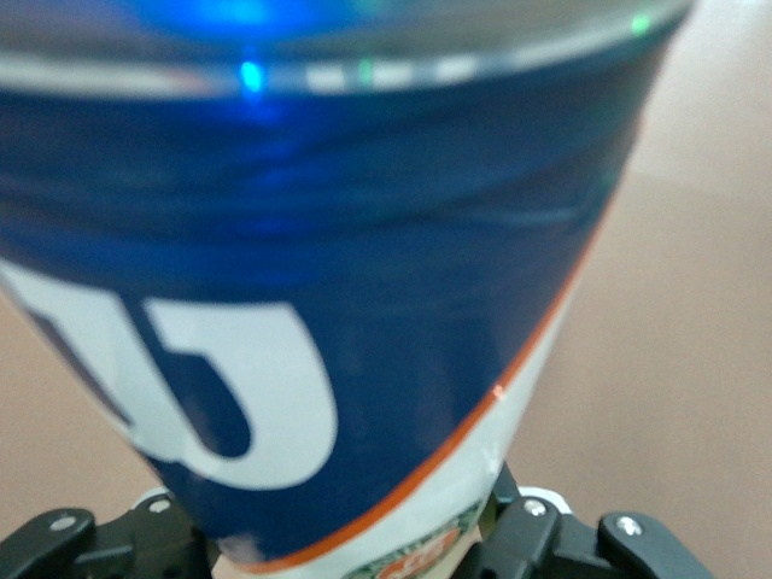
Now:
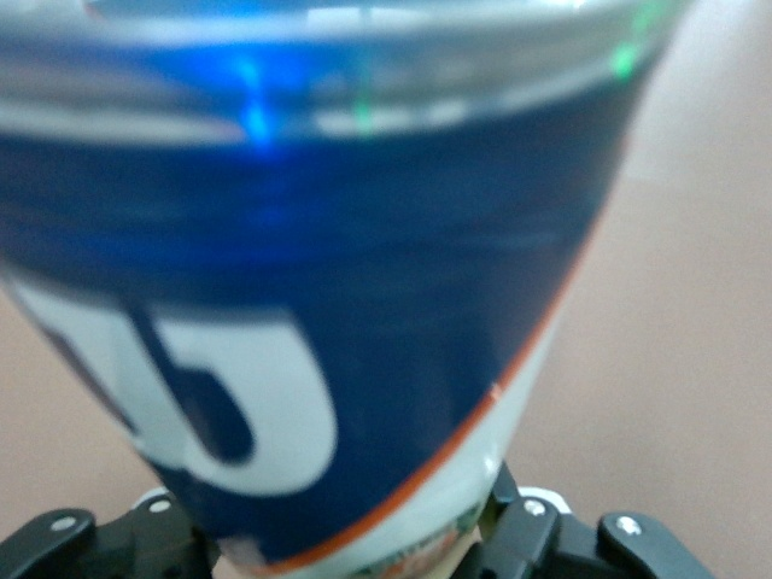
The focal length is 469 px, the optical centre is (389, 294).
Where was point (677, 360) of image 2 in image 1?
[695, 353]
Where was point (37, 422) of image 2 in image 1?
[68, 400]
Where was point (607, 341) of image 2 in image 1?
[625, 334]
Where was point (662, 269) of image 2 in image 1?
[679, 265]
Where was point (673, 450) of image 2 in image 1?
[692, 440]
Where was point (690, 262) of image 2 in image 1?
[707, 259]
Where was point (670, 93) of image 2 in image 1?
[685, 93]
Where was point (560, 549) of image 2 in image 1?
on the gripper
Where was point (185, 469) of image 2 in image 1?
moved
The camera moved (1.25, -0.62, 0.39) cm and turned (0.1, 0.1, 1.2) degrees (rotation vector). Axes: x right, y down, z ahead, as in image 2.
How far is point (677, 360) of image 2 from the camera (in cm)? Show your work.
In image 1: (695, 353)
Lens distortion: small
Corrected for the turn = (695, 353) rotated by (-0.1, -0.1, -1.2) degrees = (695, 347)
Shift in x = 695 - 677 = 18 px
Pixels from centre = 695 - 389 = 306 px
Depth = (focal length * move right - pixels from centre * move ahead) / shift = (469 * 1.25 - 306 * 0.39) / 18 = (586.25 - 119.34) / 18 = 466.91 / 18 = 25.9 cm
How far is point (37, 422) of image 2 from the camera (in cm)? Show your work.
In image 1: (68, 400)
Lens distortion: small
Corrected for the turn = (68, 400) rotated by (-0.1, -0.1, -1.2) degrees = (69, 408)
Shift in x = 69 - 37 = 32 px
Pixels from centre = 69 - 389 = -320 px
Depth = (focal length * move right - pixels from centre * move ahead) / shift = (469 * 1.25 - (-320) * 0.39) / 32 = (586.25 - (-124.8)) / 32 = 711.05 / 32 = 22.2 cm
